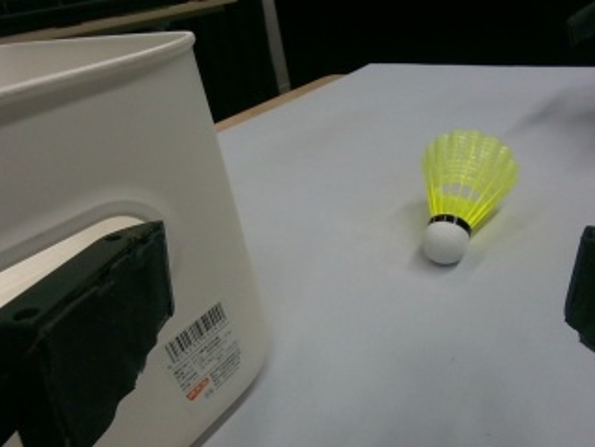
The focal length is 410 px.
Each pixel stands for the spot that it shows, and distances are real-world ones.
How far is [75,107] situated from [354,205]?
0.790 ft

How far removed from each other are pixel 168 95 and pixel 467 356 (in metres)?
0.168

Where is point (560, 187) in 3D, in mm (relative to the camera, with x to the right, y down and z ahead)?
(200, -28, 290)

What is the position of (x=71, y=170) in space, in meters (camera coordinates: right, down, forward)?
(-0.055, -0.013, 0.103)

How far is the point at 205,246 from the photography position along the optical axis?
143 mm

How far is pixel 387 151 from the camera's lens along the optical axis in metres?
0.396

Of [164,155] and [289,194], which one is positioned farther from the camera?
[289,194]

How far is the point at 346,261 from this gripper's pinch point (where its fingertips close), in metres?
0.151

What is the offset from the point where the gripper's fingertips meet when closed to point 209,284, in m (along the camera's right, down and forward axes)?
(-0.050, 0.014, 0.036)

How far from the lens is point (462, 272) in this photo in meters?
0.233

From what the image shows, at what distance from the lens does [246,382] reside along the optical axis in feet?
0.594

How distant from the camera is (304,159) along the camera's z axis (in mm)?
415

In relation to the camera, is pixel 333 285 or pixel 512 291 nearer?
pixel 512 291

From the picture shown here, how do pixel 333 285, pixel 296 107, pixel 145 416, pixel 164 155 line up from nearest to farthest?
pixel 164 155
pixel 145 416
pixel 333 285
pixel 296 107

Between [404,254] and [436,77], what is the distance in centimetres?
43.4

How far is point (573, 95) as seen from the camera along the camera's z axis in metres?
0.440

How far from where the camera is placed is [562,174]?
30.4 centimetres

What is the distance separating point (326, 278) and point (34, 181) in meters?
0.178

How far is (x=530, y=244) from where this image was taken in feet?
0.794

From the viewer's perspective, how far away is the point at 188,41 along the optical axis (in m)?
0.122

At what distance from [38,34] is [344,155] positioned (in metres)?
0.953

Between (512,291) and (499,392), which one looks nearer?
(499,392)

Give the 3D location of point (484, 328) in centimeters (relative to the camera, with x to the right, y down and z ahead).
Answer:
(9.4, 5.3, 19.6)

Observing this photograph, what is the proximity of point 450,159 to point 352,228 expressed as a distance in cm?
8.4

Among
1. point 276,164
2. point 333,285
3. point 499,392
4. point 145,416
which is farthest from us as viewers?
point 276,164

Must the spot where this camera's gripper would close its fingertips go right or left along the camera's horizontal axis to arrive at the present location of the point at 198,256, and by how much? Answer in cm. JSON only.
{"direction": "left", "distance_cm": 5.3}

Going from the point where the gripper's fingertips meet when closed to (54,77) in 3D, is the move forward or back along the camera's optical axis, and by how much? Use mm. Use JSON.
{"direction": "back", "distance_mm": 17}
